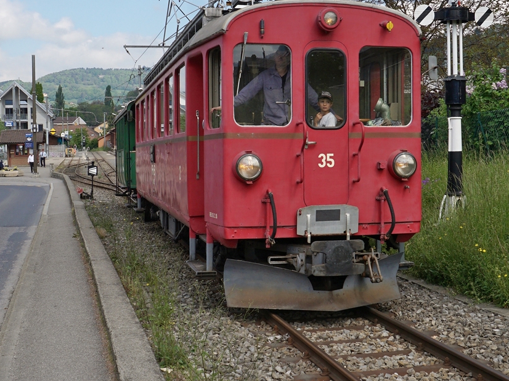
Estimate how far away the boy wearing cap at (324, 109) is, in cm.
708.6
